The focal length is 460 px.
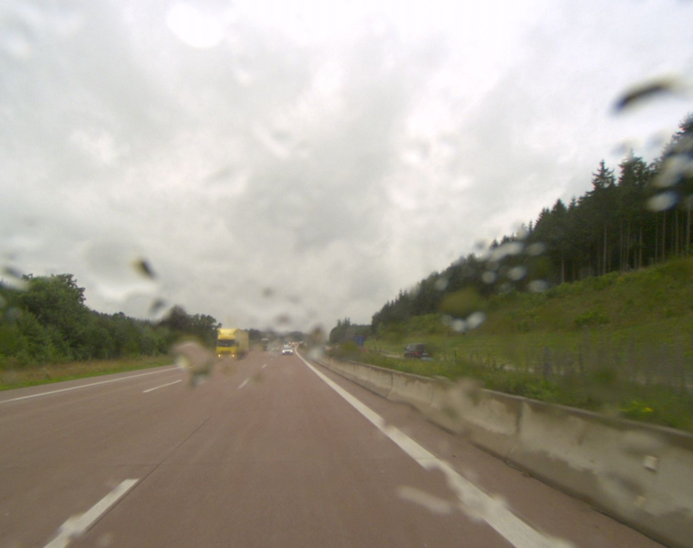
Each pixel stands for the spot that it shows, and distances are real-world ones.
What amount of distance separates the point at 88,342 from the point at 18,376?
1128 inches

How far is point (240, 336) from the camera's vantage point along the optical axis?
184 ft

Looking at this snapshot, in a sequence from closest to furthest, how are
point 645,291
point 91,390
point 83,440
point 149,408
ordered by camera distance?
point 83,440 < point 149,408 < point 91,390 < point 645,291

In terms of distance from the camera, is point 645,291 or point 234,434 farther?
point 645,291

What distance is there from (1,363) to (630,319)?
193 feet

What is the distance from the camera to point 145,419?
9.99 m

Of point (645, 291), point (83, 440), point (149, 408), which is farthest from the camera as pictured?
point (645, 291)

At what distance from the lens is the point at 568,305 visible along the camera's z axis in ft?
229

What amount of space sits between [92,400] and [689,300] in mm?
51013

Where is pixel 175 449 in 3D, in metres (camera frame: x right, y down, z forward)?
(-2.86, 2.90, 6.94)

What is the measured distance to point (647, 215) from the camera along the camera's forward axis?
79.9m

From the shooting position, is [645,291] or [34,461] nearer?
[34,461]

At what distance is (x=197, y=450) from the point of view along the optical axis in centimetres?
690

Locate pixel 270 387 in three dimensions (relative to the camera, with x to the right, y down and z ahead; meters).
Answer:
(-3.17, 4.58, 17.82)

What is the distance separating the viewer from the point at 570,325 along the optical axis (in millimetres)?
55775

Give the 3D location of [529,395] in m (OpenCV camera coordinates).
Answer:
(2.54, 1.79, 6.85)

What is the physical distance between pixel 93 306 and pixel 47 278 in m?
8.42

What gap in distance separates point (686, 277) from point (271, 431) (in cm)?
5579

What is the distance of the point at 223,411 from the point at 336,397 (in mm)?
3971

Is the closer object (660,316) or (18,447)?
(18,447)

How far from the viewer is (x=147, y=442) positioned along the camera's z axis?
751cm

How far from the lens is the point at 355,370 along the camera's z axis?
19.5m

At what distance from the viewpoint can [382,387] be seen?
45.6ft
